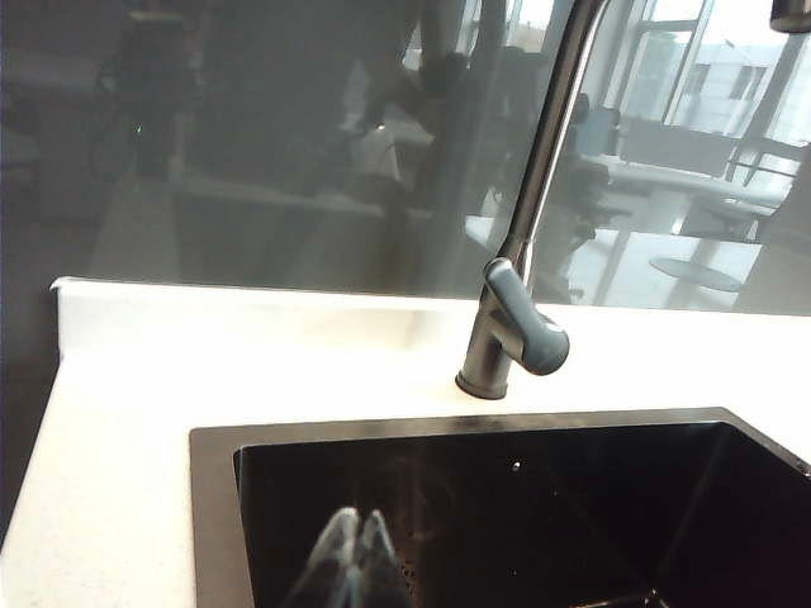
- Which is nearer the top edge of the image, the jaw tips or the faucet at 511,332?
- the faucet at 511,332
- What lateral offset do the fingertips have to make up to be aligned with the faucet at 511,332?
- right by 7.9 cm
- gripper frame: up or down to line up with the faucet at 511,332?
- down
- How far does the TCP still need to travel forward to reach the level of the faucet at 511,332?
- 30.9 cm
